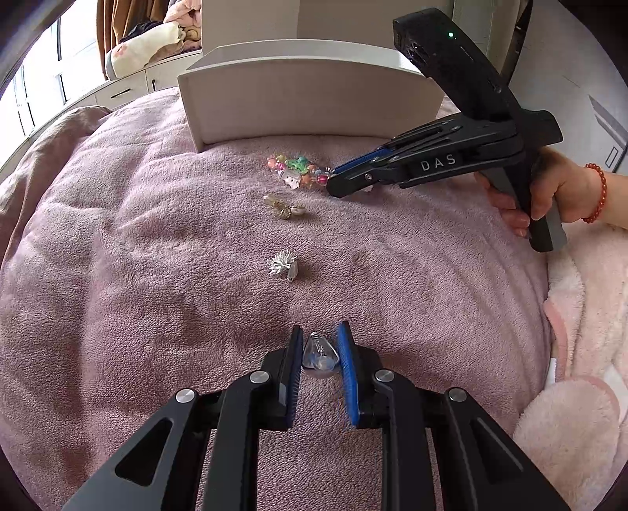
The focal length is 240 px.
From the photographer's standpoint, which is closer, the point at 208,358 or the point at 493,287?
the point at 208,358

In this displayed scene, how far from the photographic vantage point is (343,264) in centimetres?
15.8

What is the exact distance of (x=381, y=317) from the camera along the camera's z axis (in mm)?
143

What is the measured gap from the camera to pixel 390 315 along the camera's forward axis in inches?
5.67

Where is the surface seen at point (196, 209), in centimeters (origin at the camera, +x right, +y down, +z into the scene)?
(-9.3, -4.8, 16.7)

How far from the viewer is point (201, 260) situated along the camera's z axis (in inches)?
5.75

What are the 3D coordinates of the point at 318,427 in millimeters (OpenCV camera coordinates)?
(1, 77, 100)

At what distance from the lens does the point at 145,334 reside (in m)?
0.111

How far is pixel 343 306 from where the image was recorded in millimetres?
143

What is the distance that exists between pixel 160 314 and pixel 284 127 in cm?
22.5

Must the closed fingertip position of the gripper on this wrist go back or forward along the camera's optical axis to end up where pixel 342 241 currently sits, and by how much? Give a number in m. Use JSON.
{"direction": "forward", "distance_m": 0.037}

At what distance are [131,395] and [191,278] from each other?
8.2cm

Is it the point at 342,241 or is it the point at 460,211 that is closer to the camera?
the point at 342,241

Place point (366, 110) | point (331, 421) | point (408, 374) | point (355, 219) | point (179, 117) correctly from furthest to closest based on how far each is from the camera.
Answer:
point (179, 117) > point (366, 110) > point (355, 219) > point (408, 374) > point (331, 421)

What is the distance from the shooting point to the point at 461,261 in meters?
0.167

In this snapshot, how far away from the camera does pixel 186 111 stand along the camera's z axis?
6.96 inches

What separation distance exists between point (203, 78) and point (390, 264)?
23.6 centimetres

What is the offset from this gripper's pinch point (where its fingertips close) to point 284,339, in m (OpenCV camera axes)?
(-0.017, 0.003, -0.003)

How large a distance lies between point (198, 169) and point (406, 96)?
0.755 ft

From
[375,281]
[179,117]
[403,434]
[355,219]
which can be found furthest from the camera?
[179,117]

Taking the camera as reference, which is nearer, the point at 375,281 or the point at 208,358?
the point at 208,358

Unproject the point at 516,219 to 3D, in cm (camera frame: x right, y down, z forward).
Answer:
(16.2, -4.1, 14.1)

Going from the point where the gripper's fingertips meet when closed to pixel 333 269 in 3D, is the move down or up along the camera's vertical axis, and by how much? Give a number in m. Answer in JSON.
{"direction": "up", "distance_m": 0.036}

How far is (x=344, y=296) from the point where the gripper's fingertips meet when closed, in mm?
31

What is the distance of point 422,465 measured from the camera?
41mm

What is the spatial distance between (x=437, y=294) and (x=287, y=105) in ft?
0.745

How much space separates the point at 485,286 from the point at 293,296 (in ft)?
0.488
